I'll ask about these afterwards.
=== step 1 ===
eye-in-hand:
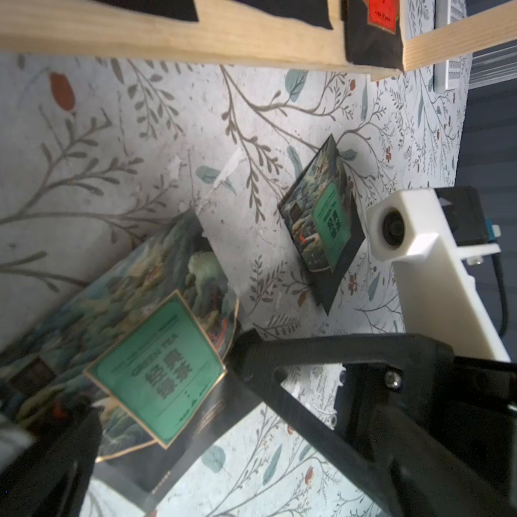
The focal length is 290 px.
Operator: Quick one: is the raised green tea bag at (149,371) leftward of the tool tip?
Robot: yep
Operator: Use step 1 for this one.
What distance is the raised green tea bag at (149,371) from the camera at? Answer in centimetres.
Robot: 10.7 cm
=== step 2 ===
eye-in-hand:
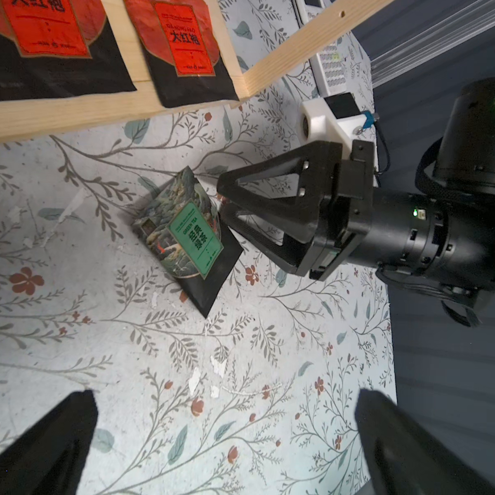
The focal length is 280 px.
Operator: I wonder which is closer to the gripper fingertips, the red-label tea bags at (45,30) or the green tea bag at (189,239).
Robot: the green tea bag
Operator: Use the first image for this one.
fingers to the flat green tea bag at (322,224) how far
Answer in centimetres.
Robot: 13.0 cm
